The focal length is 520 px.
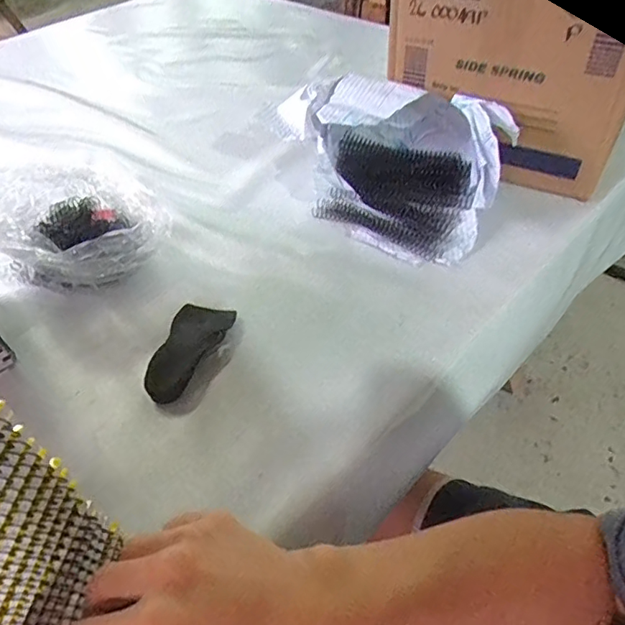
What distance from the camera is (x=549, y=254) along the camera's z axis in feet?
1.91

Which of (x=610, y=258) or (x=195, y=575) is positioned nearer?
(x=195, y=575)

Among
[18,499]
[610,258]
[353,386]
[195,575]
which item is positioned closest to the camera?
[195,575]

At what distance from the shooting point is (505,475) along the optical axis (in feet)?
3.94

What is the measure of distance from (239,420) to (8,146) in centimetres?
63.7

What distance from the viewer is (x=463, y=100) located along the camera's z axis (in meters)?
0.57

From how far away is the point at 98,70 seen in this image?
1.10 meters

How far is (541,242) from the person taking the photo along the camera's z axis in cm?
56.4

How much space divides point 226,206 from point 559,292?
409 mm

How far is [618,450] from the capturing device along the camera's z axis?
1230 millimetres

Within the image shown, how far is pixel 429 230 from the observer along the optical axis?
0.58m

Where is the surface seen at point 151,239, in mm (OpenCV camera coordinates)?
(-159, -72, 517)

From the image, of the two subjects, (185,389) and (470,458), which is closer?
(185,389)

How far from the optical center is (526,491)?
3.875 feet

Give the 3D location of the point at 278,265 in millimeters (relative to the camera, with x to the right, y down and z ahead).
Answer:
(-37, -51, 568)

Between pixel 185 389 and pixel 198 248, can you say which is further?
pixel 198 248

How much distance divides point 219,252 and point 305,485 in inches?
11.62

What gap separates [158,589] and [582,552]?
0.721 feet

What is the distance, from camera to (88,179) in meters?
0.55

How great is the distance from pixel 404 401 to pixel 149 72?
929 millimetres

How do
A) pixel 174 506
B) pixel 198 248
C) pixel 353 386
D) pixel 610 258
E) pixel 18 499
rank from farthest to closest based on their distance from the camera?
pixel 610 258 → pixel 198 248 → pixel 353 386 → pixel 174 506 → pixel 18 499

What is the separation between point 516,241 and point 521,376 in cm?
91.9

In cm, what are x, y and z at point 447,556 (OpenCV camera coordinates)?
(7.2, 13.0, 27.8)
